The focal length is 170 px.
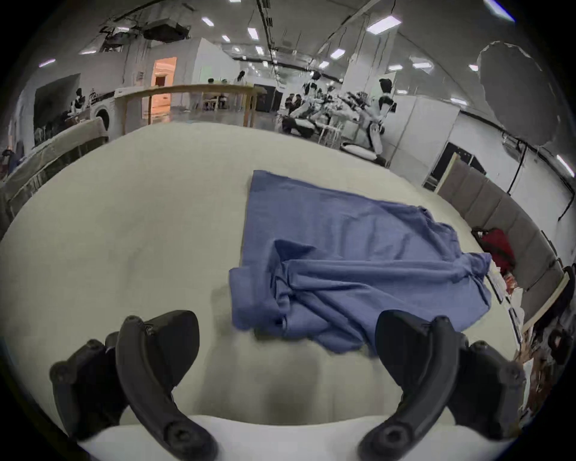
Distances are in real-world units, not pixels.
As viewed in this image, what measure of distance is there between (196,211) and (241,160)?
0.227 meters

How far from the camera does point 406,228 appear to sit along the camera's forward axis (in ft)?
1.049

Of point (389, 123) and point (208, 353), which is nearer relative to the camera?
point (208, 353)

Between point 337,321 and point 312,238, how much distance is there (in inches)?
4.36

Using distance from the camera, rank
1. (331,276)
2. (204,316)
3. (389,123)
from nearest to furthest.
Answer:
(204,316)
(331,276)
(389,123)

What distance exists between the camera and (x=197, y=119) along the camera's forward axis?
3600mm

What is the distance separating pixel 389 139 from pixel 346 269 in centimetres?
389.5

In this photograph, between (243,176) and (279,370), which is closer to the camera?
(279,370)

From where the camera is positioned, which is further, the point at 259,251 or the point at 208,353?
the point at 259,251

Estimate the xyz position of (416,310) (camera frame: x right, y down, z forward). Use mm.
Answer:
(146, 91, 144)

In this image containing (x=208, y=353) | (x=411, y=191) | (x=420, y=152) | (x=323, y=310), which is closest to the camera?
(x=208, y=353)

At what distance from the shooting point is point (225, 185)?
0.909 feet

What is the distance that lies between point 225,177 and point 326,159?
424mm

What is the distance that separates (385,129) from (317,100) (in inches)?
64.26

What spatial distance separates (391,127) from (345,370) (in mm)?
4105

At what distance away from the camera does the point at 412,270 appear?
18.0 cm

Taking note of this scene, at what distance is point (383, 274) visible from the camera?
7.01 inches

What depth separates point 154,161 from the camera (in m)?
0.302

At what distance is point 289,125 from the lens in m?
3.059

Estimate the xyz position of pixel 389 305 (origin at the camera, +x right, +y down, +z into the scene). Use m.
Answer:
(0.104, 0.077, 0.145)

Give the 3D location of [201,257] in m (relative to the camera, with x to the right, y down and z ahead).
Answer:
(-0.089, 0.027, 0.159)

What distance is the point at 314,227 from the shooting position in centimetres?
23.7

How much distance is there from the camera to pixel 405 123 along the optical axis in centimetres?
234.6
